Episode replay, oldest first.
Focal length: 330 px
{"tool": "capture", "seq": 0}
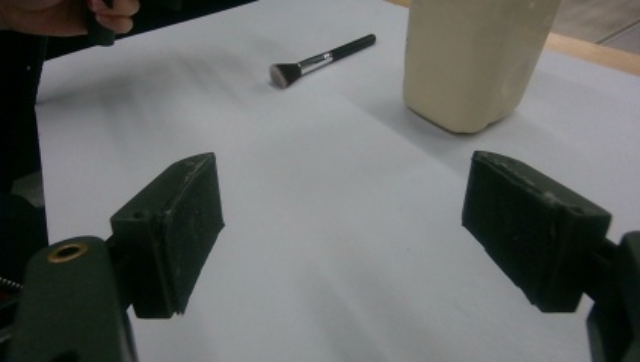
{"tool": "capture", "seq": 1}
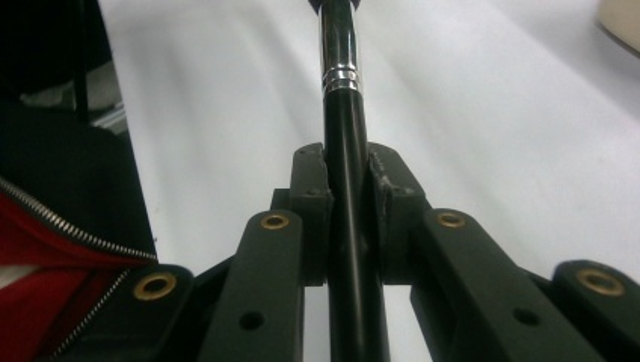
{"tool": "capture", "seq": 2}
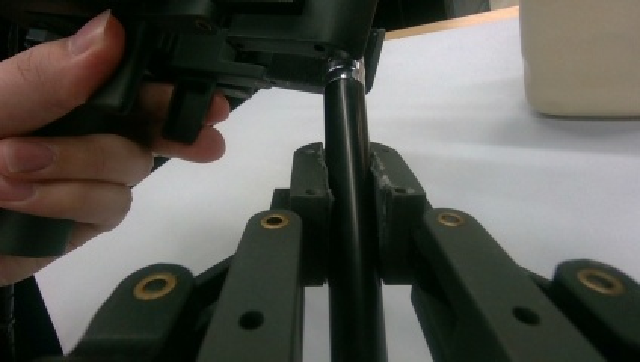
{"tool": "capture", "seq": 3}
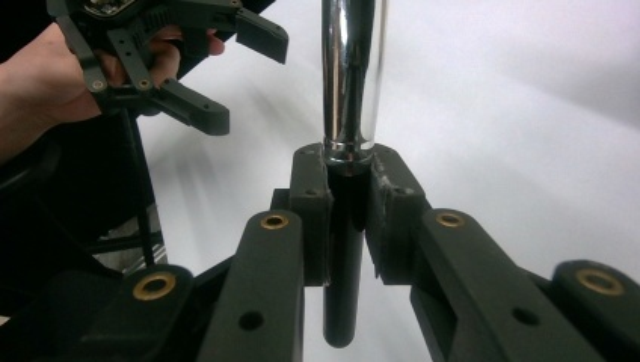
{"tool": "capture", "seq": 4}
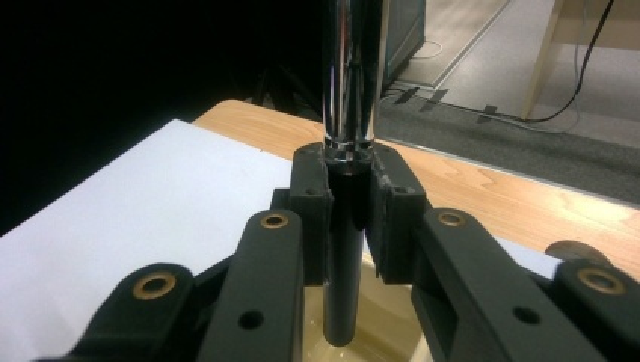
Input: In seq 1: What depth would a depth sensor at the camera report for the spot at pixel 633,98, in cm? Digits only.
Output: 17
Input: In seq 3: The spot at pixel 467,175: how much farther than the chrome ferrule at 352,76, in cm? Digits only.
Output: 10
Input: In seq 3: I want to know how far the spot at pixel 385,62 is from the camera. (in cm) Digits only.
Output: 27
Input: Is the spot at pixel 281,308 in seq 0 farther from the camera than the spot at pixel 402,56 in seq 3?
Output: no
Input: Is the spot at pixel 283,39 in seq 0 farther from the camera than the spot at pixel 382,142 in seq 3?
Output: yes
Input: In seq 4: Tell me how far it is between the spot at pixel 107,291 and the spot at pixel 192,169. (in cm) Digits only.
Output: 17
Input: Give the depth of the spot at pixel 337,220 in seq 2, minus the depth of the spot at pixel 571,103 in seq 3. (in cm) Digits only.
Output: -9
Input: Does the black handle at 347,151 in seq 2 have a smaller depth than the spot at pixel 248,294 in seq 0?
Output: yes
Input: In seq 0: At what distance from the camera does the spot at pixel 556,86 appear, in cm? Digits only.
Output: 31
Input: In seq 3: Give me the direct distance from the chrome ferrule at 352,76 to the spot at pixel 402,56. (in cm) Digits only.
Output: 21
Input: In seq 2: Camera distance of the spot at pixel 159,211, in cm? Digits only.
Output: 35
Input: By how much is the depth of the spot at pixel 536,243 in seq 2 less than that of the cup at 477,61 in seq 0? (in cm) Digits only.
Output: 7
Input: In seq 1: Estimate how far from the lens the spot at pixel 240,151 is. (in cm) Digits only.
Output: 21
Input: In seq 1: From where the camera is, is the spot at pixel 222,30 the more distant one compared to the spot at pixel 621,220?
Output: yes
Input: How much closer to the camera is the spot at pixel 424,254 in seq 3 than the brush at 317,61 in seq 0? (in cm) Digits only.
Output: 30
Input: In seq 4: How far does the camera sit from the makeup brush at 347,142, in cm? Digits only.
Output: 9
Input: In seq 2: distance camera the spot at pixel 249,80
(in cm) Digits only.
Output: 14
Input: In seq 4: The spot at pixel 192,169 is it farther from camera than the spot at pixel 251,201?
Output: yes
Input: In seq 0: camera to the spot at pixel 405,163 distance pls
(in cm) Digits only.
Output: 25
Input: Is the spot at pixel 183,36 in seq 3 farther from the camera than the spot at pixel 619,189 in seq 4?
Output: no
